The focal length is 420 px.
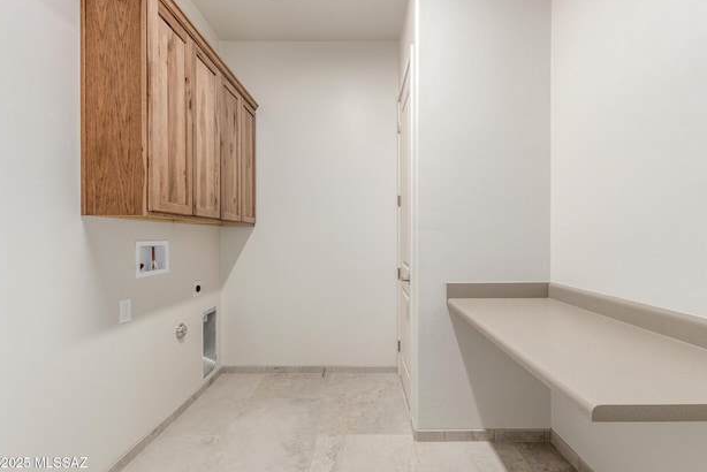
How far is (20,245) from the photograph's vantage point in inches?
59.8

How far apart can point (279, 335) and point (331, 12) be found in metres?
2.64

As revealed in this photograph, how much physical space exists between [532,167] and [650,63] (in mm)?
856

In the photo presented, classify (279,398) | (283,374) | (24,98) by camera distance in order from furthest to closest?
(283,374), (279,398), (24,98)

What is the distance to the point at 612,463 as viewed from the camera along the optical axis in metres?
1.78

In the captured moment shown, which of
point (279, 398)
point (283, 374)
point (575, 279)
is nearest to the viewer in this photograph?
point (575, 279)

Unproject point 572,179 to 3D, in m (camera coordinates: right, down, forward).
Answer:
(1.12, -0.29, 2.12)

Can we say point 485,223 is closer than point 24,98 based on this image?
No

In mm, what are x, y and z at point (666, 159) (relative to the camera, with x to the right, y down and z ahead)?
(1106, -271, 1469)

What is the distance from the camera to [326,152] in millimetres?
3621

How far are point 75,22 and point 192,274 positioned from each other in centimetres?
171

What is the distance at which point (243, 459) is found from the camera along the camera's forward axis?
7.18ft

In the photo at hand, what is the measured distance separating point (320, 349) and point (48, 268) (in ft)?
7.68

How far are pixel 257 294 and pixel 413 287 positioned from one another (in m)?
1.69

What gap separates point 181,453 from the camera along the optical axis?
226 centimetres

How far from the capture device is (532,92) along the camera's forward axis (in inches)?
93.2

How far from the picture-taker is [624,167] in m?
1.70

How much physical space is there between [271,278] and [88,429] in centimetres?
191

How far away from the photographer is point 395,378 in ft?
11.3

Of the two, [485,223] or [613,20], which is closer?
[613,20]

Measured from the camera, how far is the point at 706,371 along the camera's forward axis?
1.09 m

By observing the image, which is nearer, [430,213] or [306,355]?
[430,213]

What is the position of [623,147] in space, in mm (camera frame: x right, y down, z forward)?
(1107, -361, 1704)
